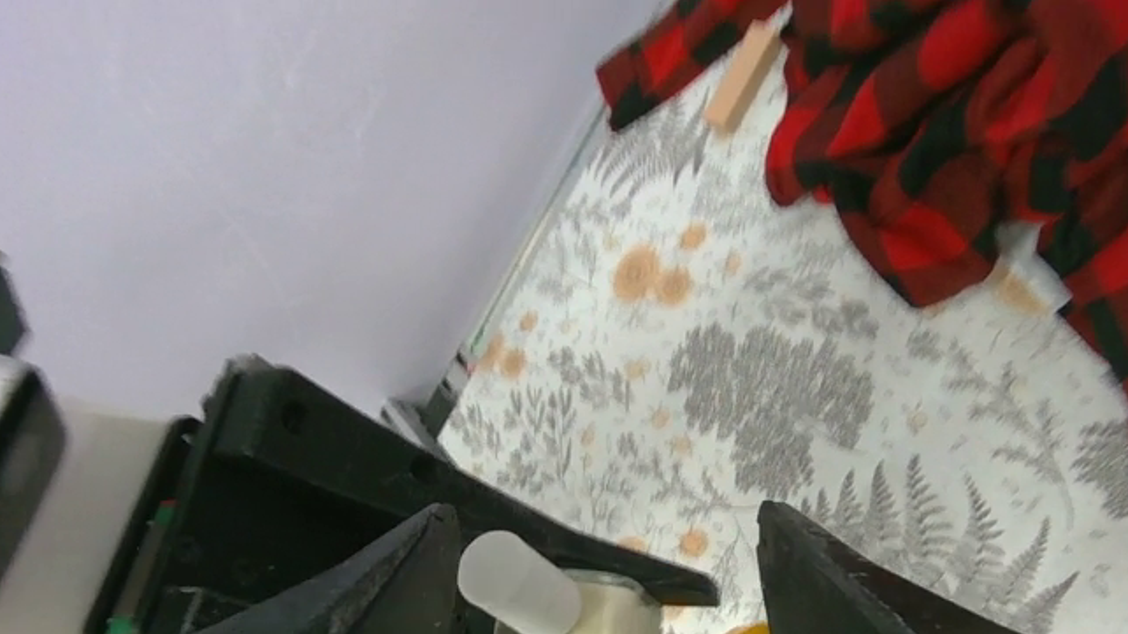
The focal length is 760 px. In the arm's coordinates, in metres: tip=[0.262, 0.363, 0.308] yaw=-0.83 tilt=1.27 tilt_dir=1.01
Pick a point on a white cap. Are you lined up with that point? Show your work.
White cap: at (517, 587)
Going straight down, the gripper lands at: (1022, 599)
Gap right in the image: about -0.017 m
Gap up in the image: about -0.013 m
Image right, in the arm's axes = (cos(yaw), sin(yaw)) = (cos(-0.83), sin(-0.83)) = (0.675, -0.738)
Image up, in the arm's axes = (-sin(yaw), cos(yaw)) = (0.738, 0.675)
Move = gap right * image right + gap up * image up = -0.017 * (0.675, -0.738) + (-0.013) * (0.738, 0.675) = (-0.021, 0.004) m
New position = tip + move = (0.262, 0.363) + (-0.021, 0.004) = (0.241, 0.367) m
Distance to move = sqrt((-0.021)^2 + 0.004^2) = 0.021 m
Lined up (within 0.02 m)? 0.021 >= 0.02, so no
